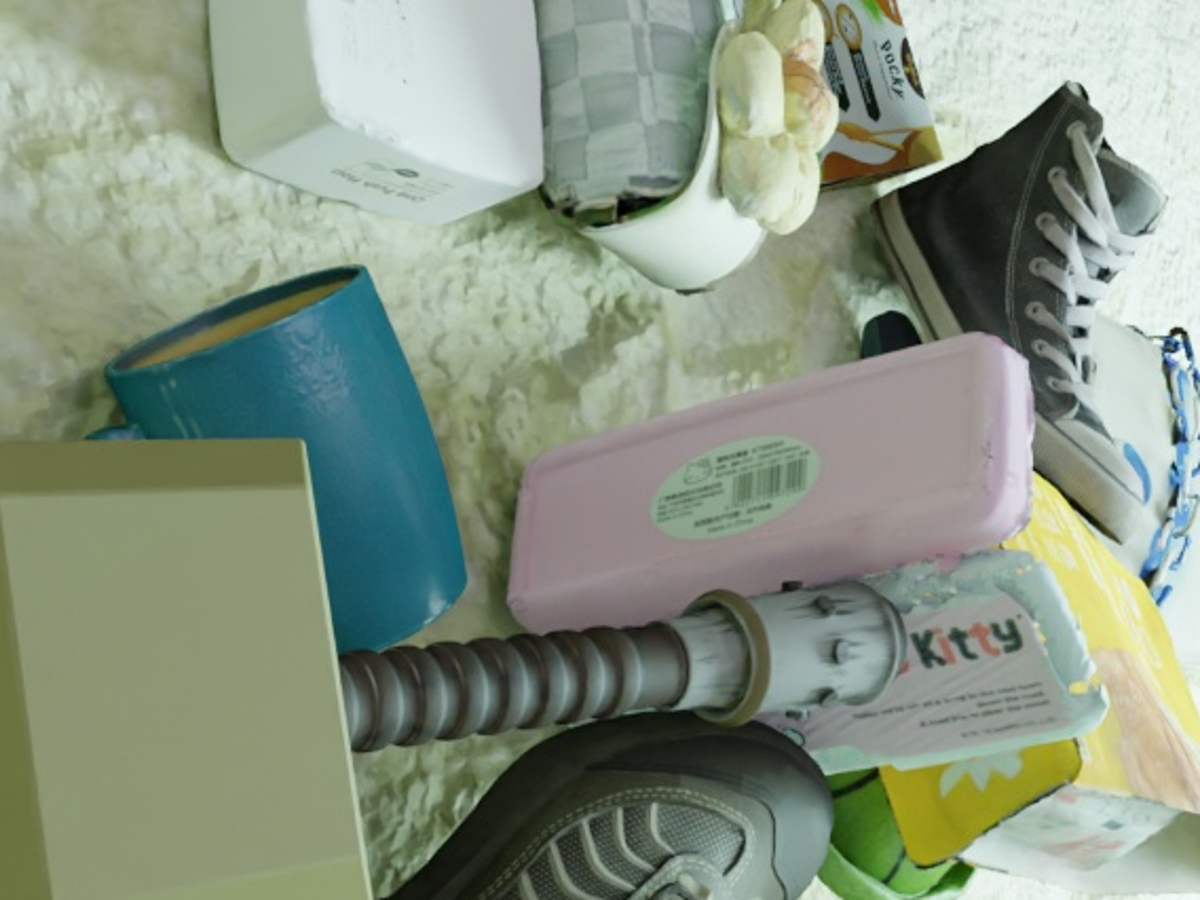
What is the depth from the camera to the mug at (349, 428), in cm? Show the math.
Edge pixels: (229, 300), (379, 649)
Actual span across the view ~ 11.3 cm
Apparent span = sqrt((379 - 229)**2 + (649 - 300)**2) = 380 px
Focal length ~ 1940 px
Distance = focal length * actual span / apparent span = 1940 * 11.3 / 380 = 57.7 cm
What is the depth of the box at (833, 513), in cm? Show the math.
Edge pixels: (508, 608), (1034, 475)
Actual span across the view ~ 18.5 cm
Apparent span = sqrt((1034 - 508)**2 + (608 - 475)**2) = 543 px
Distance = focal length * actual span / apparent span = 1940 * 18.5 / 543 = 66.1 cm
